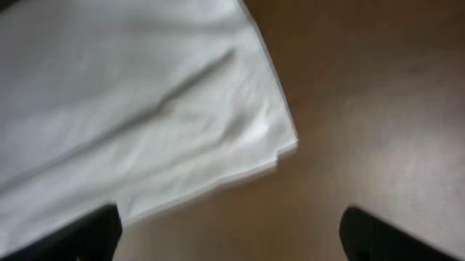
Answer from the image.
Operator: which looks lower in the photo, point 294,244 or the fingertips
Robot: point 294,244
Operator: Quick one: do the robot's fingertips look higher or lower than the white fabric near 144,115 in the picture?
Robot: lower
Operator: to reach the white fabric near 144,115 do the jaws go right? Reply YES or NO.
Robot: NO
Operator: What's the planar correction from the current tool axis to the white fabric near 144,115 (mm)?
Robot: 98 millimeters to the left, then 24 millimeters down
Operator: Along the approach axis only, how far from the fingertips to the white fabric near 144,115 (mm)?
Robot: ~175 millimeters
